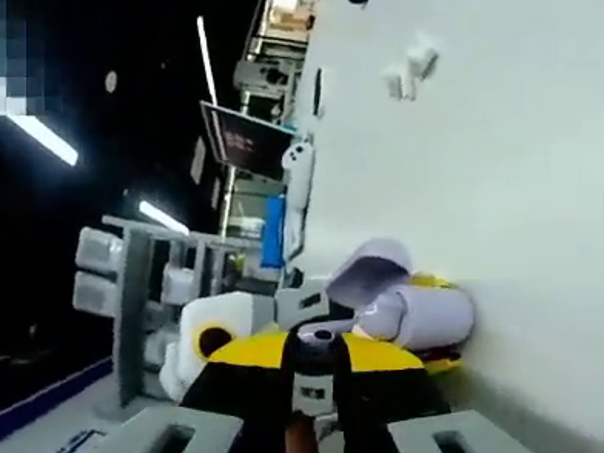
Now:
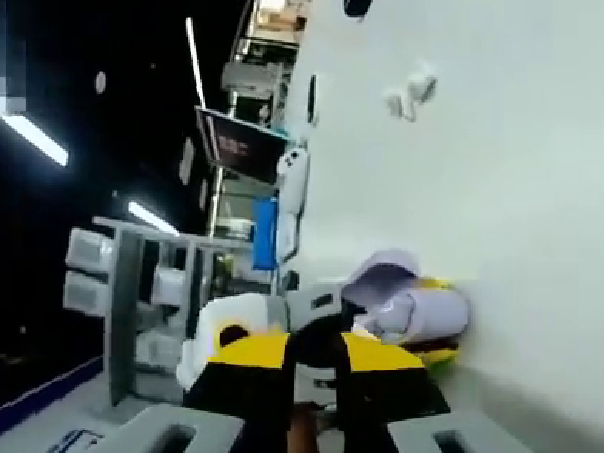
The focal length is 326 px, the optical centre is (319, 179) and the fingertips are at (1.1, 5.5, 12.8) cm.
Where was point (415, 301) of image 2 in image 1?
[406, 301]
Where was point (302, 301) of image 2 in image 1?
[290, 300]
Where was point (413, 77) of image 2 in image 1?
[413, 53]
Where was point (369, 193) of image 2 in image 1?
[369, 184]
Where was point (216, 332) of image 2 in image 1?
[196, 333]
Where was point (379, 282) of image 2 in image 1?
[367, 279]
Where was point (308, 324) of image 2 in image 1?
[298, 325]
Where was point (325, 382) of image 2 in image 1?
[315, 391]
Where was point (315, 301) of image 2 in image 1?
[303, 300]
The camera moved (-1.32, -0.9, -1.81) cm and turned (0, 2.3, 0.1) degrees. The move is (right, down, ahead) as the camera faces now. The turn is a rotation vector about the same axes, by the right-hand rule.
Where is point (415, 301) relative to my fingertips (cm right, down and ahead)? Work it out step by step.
In image 1: (406, 301)
Lens distortion: too large to triangulate
Depth by eye ~ 12.1 cm
Right of the camera ~ 3.9 cm
Down from the camera ~ 4.9 cm
Offset = (right, down, depth) - fingertips = (3.9, 4.9, 12.1) - (1.1, 5.5, 12.8) = (2.8, -0.6, -0.7) cm
Would the fingertips close on that exact spot? maybe
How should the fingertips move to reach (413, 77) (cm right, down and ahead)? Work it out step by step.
In image 1: (413, 53)
Lens distortion: too large to triangulate
Depth by eye ~ 19.8 cm
Right of the camera ~ 6.1 cm
Down from the camera ~ -6.6 cm
Offset = (right, down, depth) - fingertips = (6.1, -6.6, 19.8) - (1.1, 5.5, 12.8) = (5.0, -12.1, 7.0) cm
Would the fingertips close on that exact spot? no
